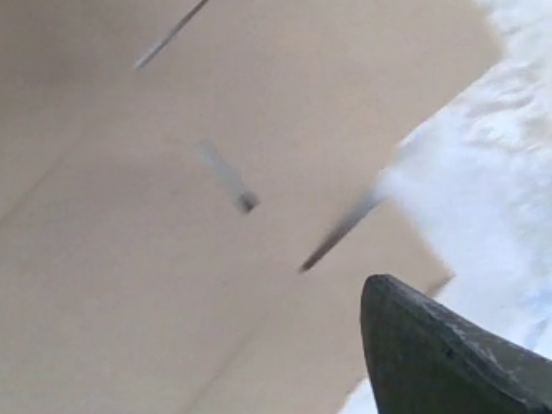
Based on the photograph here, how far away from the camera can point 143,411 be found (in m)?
0.232

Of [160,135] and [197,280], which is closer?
[160,135]

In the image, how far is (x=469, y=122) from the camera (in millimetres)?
296

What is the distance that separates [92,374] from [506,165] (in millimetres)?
197

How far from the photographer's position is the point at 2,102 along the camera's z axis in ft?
0.580

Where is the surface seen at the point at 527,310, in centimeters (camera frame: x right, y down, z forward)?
(11.8, 4.9, 36.0)

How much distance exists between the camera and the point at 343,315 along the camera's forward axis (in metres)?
0.280

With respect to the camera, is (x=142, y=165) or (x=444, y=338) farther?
(x=142, y=165)

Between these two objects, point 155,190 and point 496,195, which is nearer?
point 155,190

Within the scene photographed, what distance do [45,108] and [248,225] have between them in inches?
3.22

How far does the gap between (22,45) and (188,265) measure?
0.088 m

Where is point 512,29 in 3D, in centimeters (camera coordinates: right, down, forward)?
(9.4, -7.2, 29.8)

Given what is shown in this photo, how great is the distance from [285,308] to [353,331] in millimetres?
40

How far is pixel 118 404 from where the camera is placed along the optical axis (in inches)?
8.88

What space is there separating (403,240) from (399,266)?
1.1cm

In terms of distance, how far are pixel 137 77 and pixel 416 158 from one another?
4.94 inches

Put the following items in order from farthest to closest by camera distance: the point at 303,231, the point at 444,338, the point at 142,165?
the point at 303,231 → the point at 142,165 → the point at 444,338

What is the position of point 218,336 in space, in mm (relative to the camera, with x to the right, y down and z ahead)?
(-20, 44, 243)

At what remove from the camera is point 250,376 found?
0.847 ft

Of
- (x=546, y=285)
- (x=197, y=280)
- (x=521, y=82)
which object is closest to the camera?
(x=197, y=280)

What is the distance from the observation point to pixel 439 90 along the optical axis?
0.918ft

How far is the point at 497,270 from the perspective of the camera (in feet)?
1.102

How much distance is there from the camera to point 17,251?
0.623ft
